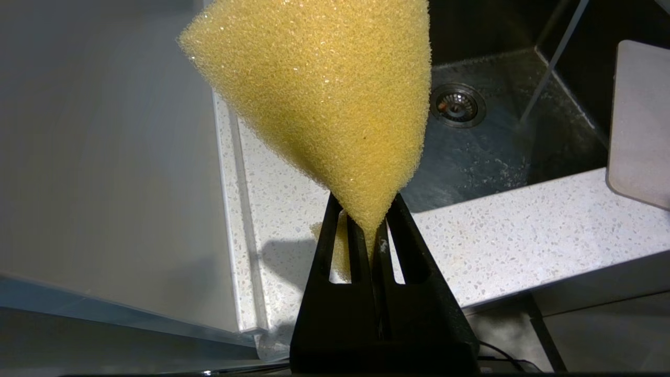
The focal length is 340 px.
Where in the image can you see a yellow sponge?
(324, 89)

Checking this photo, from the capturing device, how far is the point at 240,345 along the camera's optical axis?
27.7cm

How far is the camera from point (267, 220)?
347mm

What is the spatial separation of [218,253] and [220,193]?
0.06 metres

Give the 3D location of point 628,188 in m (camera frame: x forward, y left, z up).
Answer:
(0.368, -0.323, 0.003)

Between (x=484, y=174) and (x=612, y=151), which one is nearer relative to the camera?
(x=612, y=151)

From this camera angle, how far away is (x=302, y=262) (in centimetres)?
33.3

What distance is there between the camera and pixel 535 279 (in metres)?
0.32

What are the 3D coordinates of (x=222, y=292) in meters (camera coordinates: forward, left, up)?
(0.249, 0.083, -0.074)

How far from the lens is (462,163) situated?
24.99 inches

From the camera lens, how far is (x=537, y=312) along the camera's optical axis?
105.9 centimetres

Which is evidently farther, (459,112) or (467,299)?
(459,112)

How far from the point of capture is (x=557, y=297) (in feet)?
3.12

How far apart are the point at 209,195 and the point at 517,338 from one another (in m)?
1.18

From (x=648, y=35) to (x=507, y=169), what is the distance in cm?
29.4

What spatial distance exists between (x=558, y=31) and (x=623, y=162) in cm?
45.7

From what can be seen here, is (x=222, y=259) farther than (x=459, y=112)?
No

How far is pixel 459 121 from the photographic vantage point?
0.68 m
